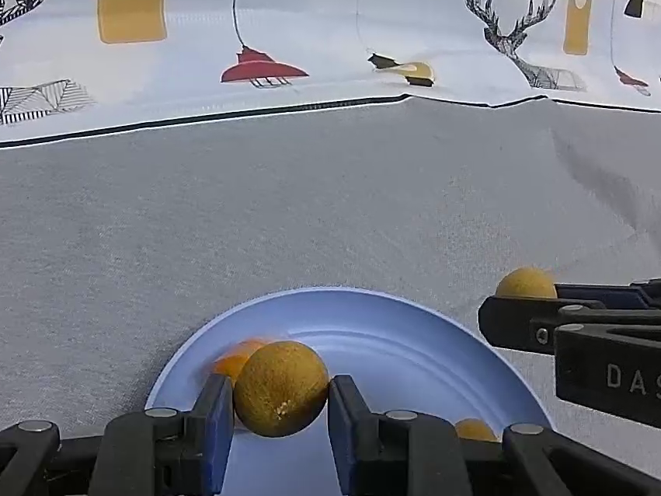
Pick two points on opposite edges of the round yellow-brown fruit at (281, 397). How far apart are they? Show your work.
Actual size ≈ 2.7 cm
Endpoints: (281, 341), (281, 437)
Size in the image = 437 − 341 = 96 px
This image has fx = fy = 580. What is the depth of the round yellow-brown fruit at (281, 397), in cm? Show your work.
Depth = focal length × actual size ÷ size in the image = 580 × 2.7 ÷ 96 = 16.3 cm
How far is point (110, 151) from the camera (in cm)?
37.1
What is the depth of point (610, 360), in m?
0.12
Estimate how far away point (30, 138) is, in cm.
36.3
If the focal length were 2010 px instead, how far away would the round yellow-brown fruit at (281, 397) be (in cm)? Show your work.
Depth = focal length × actual size ÷ size in the image = 2010 × 2.7 ÷ 96 = 56.5 cm
